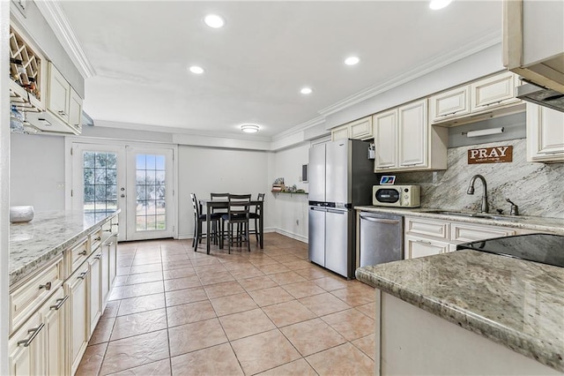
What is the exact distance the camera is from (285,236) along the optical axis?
21.0ft

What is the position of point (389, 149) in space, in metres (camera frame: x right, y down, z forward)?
(1.34, -0.48, 3.36)

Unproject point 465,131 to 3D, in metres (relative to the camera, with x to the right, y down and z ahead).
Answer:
(1.99, -0.61, 2.91)

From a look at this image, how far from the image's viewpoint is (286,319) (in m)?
2.34

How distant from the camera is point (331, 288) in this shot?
3.08 metres

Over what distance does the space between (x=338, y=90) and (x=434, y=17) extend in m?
1.55

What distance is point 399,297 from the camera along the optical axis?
705 millimetres

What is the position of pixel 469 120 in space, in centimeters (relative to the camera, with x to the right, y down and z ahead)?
(194, -70, 277)

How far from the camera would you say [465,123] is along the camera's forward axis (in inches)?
113

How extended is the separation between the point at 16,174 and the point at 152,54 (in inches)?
160

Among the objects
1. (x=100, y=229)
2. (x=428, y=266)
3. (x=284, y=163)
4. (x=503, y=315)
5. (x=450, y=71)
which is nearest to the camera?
(x=503, y=315)

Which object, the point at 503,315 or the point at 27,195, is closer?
the point at 503,315

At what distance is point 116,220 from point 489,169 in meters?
4.06

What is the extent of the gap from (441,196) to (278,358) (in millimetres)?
2497

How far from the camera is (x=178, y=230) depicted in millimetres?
5934

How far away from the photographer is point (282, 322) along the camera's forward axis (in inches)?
90.4

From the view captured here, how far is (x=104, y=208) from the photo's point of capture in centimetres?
530

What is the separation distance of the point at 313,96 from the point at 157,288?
3138mm

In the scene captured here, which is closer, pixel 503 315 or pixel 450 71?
pixel 503 315

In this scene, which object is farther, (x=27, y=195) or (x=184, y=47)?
(x=27, y=195)

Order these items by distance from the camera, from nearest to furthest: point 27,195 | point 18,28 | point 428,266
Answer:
point 428,266, point 18,28, point 27,195

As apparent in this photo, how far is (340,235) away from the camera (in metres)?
3.51

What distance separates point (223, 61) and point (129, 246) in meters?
4.12
